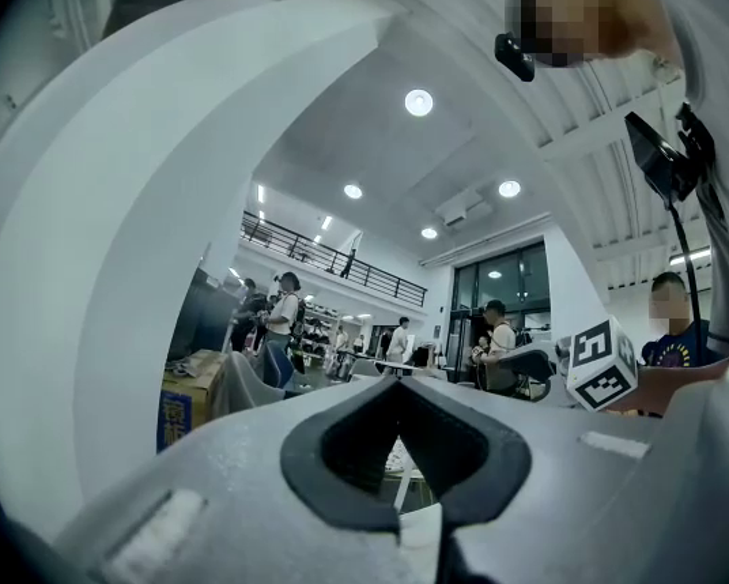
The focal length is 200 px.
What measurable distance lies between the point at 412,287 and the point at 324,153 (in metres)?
5.064

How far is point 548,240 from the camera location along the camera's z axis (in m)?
3.795

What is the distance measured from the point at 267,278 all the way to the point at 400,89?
17.778ft

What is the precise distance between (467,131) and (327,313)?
5.885 meters

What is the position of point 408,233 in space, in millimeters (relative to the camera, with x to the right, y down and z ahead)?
(1469, -1975, 6602)

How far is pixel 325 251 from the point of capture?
6227 mm

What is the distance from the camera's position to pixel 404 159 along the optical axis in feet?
13.937

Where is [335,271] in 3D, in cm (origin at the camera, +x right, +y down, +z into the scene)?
(-90.1, -62.0, 628.0)

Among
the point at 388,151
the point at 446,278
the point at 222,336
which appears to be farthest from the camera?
the point at 446,278

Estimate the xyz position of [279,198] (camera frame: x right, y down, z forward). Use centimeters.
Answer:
(-263.2, -278.2, 572.0)

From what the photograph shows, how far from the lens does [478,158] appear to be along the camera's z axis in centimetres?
355.5

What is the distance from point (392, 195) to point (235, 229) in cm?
406.9

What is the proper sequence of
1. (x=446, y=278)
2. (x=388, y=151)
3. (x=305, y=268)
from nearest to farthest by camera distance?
(x=388, y=151) < (x=305, y=268) < (x=446, y=278)

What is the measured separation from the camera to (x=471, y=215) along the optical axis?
16.332 feet

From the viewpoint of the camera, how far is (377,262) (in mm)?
6740

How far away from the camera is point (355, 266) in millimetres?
6489

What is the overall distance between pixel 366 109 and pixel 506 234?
482.4cm

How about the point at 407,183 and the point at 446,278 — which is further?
the point at 446,278

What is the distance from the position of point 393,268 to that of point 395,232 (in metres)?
1.265

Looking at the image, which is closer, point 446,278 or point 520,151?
point 520,151

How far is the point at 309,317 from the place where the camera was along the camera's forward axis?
5952 millimetres

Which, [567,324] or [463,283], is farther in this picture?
[463,283]

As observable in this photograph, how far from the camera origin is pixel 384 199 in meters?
5.570
